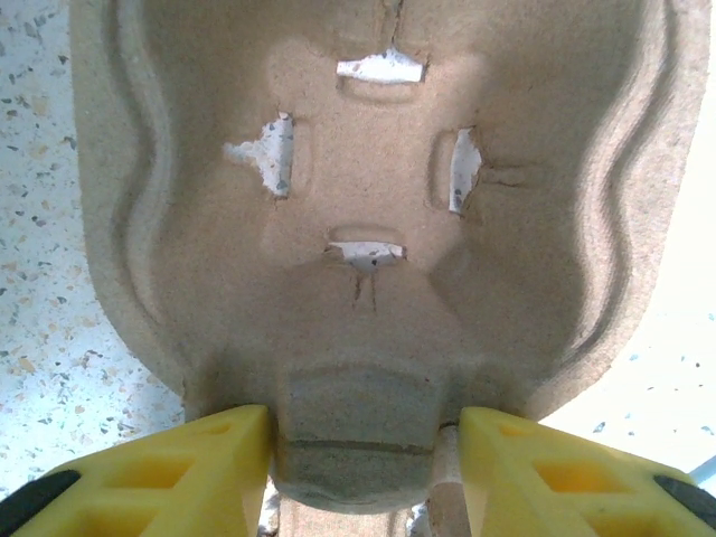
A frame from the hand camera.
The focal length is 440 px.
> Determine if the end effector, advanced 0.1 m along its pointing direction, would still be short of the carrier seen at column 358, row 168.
no
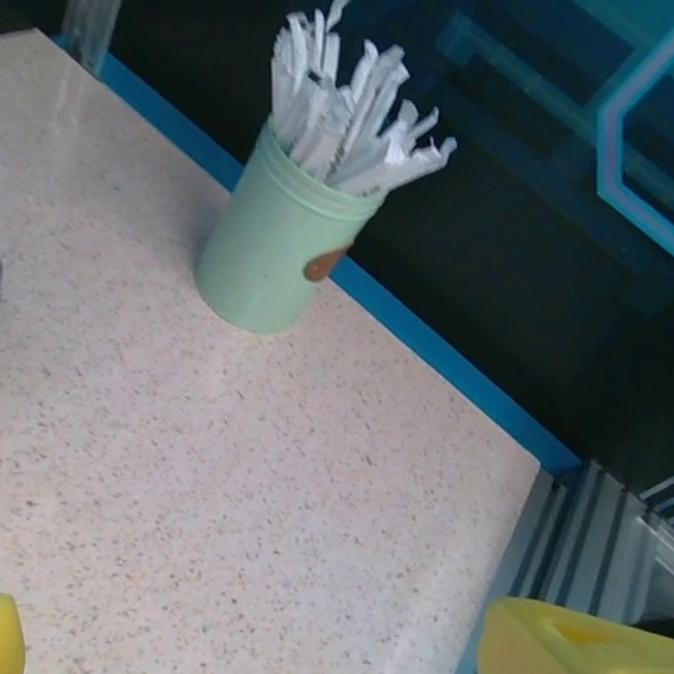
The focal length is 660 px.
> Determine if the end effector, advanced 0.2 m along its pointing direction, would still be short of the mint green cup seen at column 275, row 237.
yes
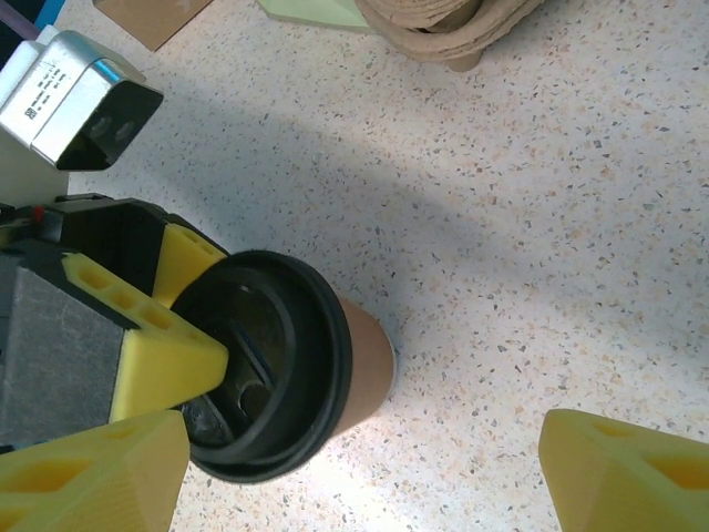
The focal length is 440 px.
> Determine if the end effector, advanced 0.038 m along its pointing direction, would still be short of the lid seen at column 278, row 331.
yes
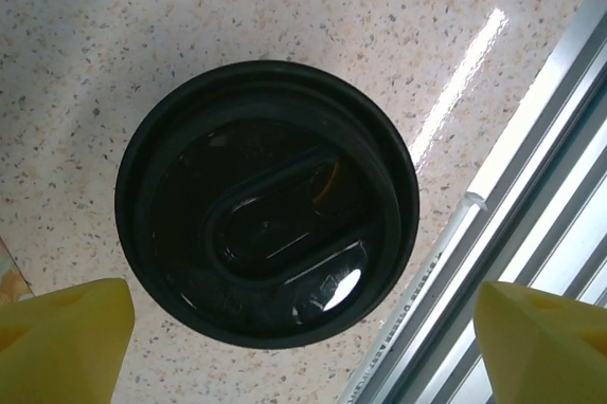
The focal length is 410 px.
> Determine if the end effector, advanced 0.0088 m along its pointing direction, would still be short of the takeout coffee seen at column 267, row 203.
yes
